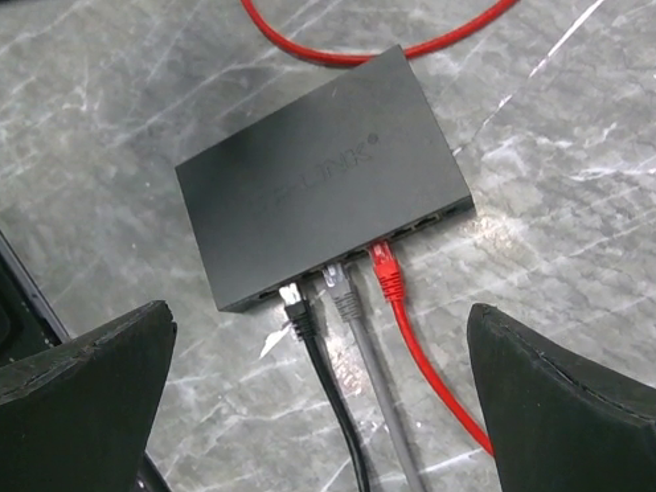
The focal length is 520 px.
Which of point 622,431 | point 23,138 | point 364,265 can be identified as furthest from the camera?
point 23,138

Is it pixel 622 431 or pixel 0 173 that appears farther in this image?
pixel 0 173

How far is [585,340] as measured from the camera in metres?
0.262

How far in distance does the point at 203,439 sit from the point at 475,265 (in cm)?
19.8

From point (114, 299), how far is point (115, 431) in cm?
27.3

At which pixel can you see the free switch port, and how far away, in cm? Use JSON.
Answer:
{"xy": [427, 225], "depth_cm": 29.8}

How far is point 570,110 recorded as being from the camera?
11.16 inches

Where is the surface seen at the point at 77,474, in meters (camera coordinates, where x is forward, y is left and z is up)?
(0.097, 0.047, -0.043)

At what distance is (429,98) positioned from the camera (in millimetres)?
312

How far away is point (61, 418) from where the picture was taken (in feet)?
0.300

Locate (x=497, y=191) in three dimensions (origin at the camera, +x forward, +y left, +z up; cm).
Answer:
(28.9, -9.5, 3.1)

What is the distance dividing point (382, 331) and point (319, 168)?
0.100 metres

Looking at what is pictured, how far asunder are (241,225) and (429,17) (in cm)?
17.2

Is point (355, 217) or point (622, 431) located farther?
point (355, 217)

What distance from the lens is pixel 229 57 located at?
0.366 m

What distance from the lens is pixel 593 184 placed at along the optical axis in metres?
0.273

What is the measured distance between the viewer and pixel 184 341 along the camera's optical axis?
1.118 feet

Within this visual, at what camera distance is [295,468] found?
11.87 inches
